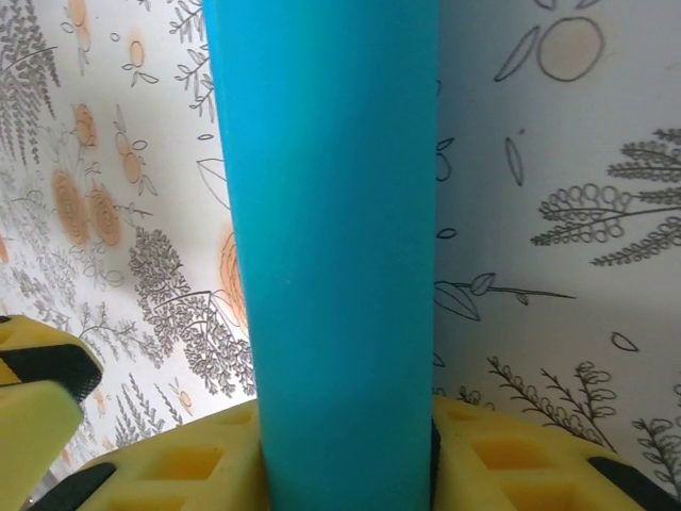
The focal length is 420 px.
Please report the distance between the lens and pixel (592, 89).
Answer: About 0.064 m.
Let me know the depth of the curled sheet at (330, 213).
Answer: About 0.049 m.
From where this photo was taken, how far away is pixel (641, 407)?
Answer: About 0.071 m.
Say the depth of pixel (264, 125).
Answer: About 0.048 m.
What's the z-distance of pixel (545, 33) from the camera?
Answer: About 0.065 m.
